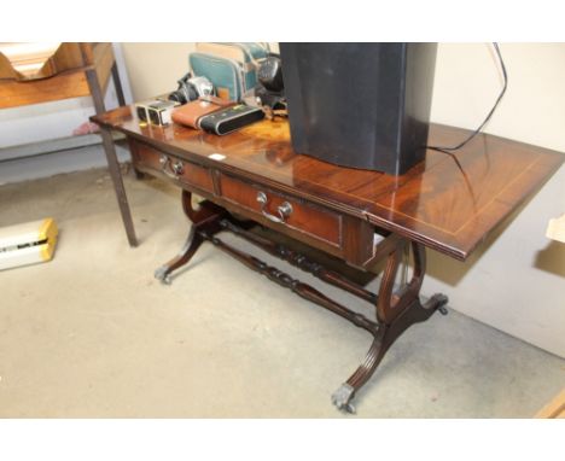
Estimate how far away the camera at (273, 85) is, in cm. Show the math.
Edges: (269, 53), (276, 116)
Real span ≈ 20.1 cm
Apparent span = √((276 - 269)² + (116 - 53)²) = 63 px
Focal length ≈ 450 px
Distance from the camera = focal length · real span / apparent span = 450 · 20.1 / 63 = 143.6 cm
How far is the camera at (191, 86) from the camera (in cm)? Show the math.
Edges: (168, 96), (212, 83)
Real span ≈ 16.8 cm
Apparent span = √((212 - 168)² + (96 - 83)²) = 46 px
Distance from the camera = focal length · real span / apparent span = 450 · 16.8 / 46 = 164.3 cm
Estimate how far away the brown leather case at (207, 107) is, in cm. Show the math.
Edges: (174, 122), (232, 101)
Real span ≈ 20.3 cm
Apparent span = √((232 - 174)² + (122 - 101)²) = 62 px
Distance from the camera = focal length · real span / apparent span = 450 · 20.3 / 62 = 147.3 cm
